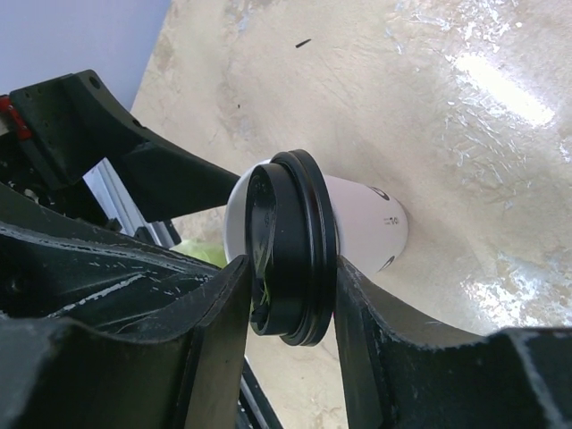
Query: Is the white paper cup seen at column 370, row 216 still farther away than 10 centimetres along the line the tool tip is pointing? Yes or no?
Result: no
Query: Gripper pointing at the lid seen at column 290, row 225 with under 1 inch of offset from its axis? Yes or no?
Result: yes
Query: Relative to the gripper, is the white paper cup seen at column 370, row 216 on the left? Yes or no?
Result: no
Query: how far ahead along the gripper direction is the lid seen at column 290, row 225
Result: 0.4 inches ahead.
